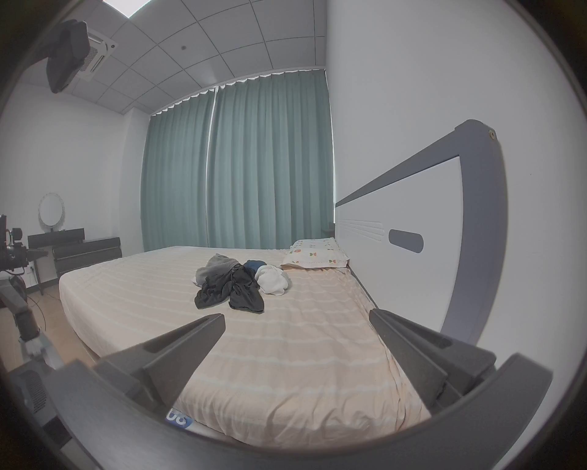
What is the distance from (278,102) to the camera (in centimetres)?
175.4

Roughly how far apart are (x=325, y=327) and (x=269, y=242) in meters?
1.617

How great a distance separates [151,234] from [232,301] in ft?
9.347

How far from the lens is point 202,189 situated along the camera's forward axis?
2.010 metres

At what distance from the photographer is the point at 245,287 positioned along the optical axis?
2.194 ft

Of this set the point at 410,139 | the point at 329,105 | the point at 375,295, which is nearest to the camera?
the point at 410,139

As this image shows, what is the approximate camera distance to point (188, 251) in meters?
1.519

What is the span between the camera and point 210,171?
1.972 m

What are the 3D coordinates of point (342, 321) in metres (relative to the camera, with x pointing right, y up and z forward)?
(0.157, -0.271, 0.450)

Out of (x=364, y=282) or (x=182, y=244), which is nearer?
(x=364, y=282)

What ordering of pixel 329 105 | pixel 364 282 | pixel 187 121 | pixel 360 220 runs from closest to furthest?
1. pixel 364 282
2. pixel 360 220
3. pixel 329 105
4. pixel 187 121

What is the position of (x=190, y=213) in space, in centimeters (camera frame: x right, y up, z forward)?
(-149.8, 31.6, 207.5)

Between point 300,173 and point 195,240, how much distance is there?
1.767 meters

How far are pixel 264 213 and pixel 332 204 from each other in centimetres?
84.1

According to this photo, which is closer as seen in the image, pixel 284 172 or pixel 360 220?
pixel 360 220

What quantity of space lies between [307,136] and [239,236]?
1.540 meters

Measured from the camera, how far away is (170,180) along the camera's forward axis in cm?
207.0

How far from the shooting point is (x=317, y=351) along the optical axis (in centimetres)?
33.4

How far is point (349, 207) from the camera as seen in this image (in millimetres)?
929

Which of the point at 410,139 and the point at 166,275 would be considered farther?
the point at 166,275

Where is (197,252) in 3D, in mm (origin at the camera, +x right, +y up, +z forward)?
(-983, -176, 1488)

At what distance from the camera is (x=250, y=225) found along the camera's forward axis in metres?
1.991

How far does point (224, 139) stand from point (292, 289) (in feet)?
7.218
